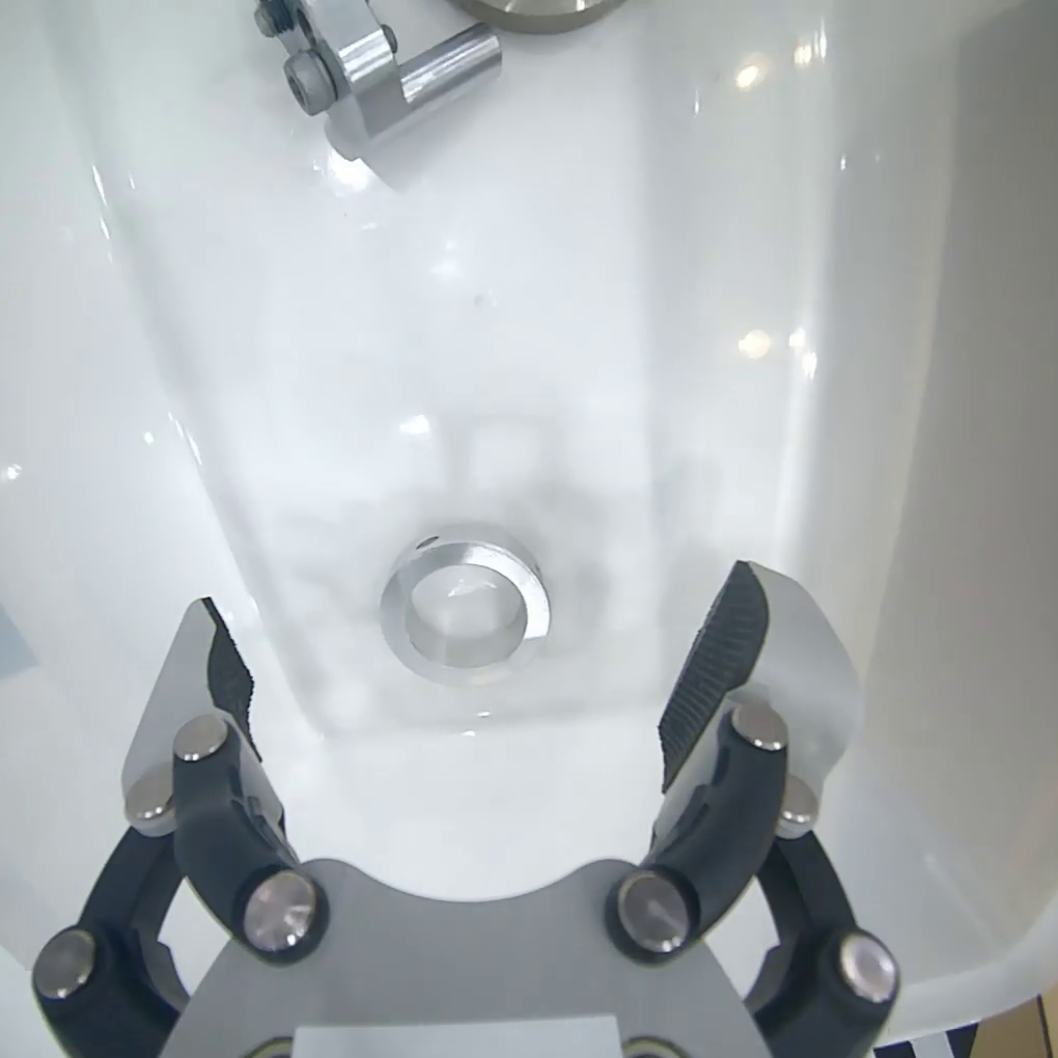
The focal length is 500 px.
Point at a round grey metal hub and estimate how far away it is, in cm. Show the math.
Location: (467, 614)
Edge pixels: (383, 634), (541, 581)
Apparent size = sqrt((541 - 383)**2 + (634 - 581)**2) = 167 px
Actual size ~ 5.4 cm
Depth = focal length * actual size / apparent size = 500 * 5.4 / 167 = 16.2 cm
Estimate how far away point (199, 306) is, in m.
0.13
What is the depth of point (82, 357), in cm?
12.9
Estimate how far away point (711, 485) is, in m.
0.15
